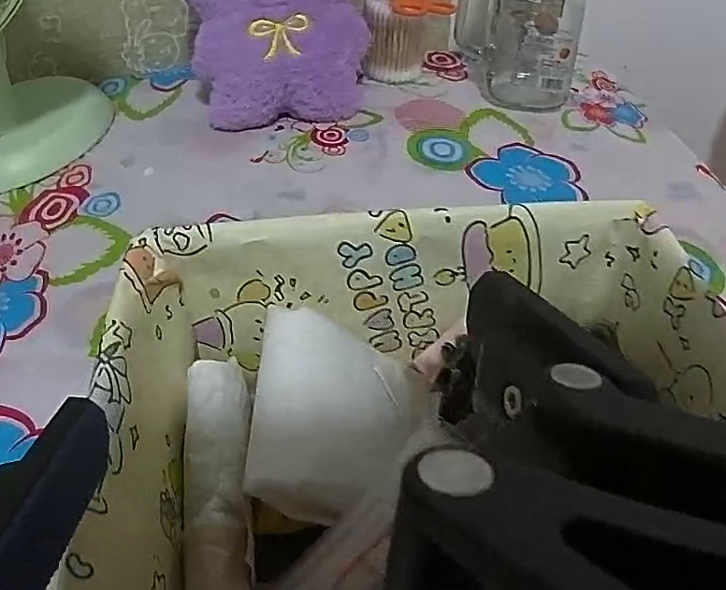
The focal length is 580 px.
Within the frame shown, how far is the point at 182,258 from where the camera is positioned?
0.18 metres

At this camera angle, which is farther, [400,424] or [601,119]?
[601,119]

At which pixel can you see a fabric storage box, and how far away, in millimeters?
(579, 239), 205 millimeters

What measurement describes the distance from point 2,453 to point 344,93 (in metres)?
0.34

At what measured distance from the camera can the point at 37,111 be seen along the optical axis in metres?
0.40

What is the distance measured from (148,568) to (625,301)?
0.19m

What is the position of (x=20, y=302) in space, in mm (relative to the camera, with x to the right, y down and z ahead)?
(-193, 8, 285)

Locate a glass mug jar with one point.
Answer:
[537, 23]

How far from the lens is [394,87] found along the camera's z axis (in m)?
0.47

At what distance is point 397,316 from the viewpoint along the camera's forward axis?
21.4 centimetres

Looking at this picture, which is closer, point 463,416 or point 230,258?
point 463,416

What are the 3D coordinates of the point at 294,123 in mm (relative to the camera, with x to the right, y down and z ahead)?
(-52, -131, 426)

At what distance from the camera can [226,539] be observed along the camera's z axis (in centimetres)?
15.3

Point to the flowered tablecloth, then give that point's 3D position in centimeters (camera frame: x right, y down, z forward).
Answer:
(216,174), at (-9.9, -8.1, 37.6)

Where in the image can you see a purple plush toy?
[276,6]

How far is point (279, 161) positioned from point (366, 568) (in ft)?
0.99

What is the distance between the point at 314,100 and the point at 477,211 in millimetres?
255

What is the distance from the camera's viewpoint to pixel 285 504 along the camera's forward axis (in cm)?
16.0

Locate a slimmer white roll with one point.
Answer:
(219,441)

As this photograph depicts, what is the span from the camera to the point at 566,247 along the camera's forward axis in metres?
0.21

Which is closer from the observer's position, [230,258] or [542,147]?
[230,258]

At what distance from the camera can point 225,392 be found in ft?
0.62
